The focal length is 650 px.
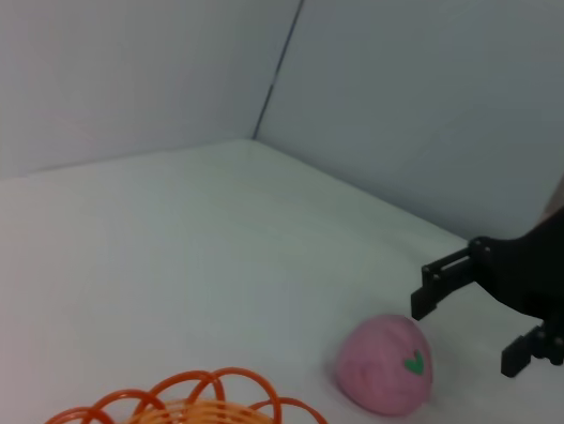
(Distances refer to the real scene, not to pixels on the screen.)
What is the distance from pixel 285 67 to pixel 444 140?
215mm

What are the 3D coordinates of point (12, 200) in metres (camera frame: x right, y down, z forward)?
(-0.197, -0.008, 0.485)

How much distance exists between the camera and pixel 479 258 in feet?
1.360

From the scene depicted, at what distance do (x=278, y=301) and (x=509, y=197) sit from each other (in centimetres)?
39.5

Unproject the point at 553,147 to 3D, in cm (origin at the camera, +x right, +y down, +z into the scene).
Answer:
(30.3, -7.2, 72.9)

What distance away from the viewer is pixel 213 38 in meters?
0.662

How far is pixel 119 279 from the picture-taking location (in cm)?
43.5

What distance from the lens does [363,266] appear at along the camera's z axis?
1.949 feet

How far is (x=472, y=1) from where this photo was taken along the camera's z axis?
0.723 metres

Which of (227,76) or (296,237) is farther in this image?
(227,76)

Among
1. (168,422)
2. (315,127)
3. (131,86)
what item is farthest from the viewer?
(315,127)

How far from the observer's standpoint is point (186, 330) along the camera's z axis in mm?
407

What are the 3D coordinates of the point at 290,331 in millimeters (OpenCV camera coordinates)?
(6, 82, 447)

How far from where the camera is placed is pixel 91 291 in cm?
41.1

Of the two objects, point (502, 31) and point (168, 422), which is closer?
point (168, 422)

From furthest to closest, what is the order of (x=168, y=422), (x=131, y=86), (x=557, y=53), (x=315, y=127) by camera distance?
(x=315, y=127)
(x=557, y=53)
(x=131, y=86)
(x=168, y=422)

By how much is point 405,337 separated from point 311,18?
19.76 inches

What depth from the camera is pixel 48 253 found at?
43.6cm

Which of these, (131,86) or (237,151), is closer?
(131,86)

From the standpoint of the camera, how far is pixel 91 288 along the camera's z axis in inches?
16.34

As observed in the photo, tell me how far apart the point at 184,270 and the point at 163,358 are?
0.110 metres

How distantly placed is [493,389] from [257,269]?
197mm

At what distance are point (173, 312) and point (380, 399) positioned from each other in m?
0.142
